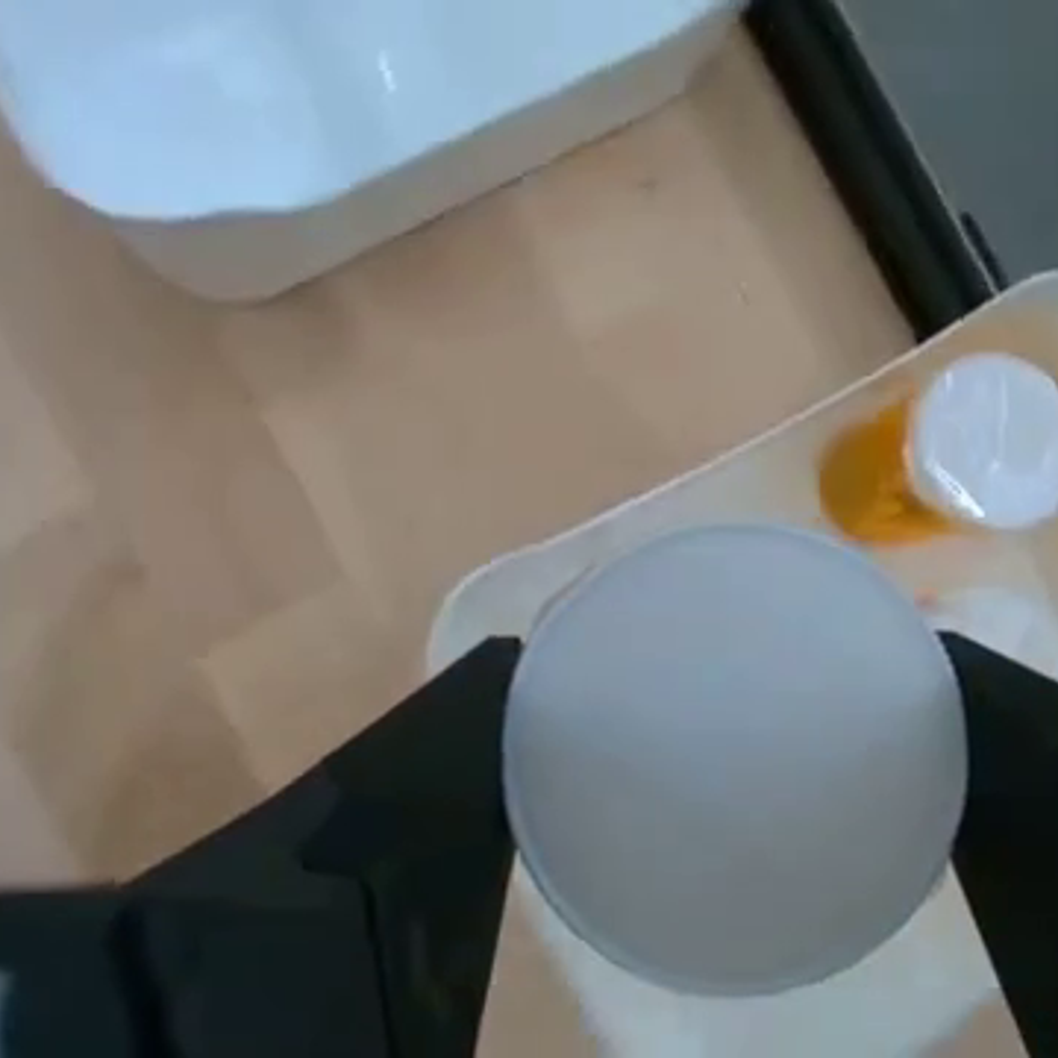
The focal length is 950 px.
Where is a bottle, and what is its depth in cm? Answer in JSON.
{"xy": [962, 456], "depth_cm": 23.2}
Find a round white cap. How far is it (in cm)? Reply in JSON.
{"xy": [733, 736], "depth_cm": 8.9}
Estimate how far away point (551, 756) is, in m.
0.090
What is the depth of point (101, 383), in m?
0.257
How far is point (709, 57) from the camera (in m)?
0.306
